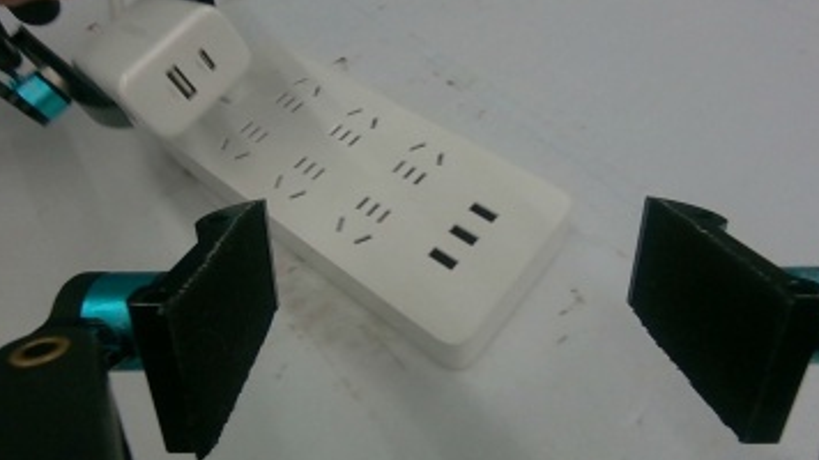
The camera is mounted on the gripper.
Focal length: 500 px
Operator: Is the white charger plug at (164, 58) more than 0.07m in width?
Robot: no
Operator: how far apart the white charger plug at (164, 58) and the power strip at (419, 219)
I need it in meters. Reply in plain English.
Robot: Measured point to point, the white charger plug at (164, 58) and the power strip at (419, 219) are 0.116m apart.
Operator: Tell me the distance from the viewpoint to the power strip. I need it in meters. Reply in plain English.
Robot: Looking through the camera, the power strip is about 0.216m away.
